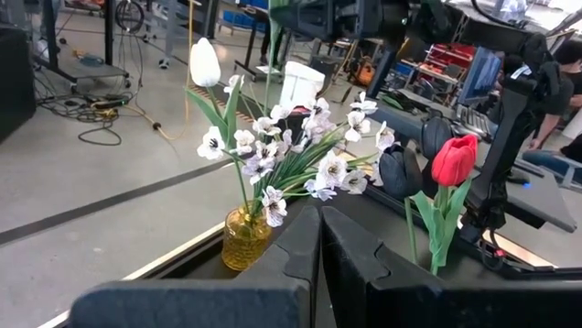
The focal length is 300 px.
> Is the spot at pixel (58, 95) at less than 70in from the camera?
No.
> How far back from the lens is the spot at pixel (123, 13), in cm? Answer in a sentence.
The spot at pixel (123, 13) is at a depth of 305.7cm.
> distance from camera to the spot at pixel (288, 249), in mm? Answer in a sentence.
In camera coordinates, the spot at pixel (288, 249) has a depth of 71mm.
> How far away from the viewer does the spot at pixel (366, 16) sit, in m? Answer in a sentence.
Looking through the camera, the spot at pixel (366, 16) is about 0.328m away.
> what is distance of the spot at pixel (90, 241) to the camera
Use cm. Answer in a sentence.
In camera coordinates, the spot at pixel (90, 241) has a depth of 141.3cm.
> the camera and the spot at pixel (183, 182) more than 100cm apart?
Yes.
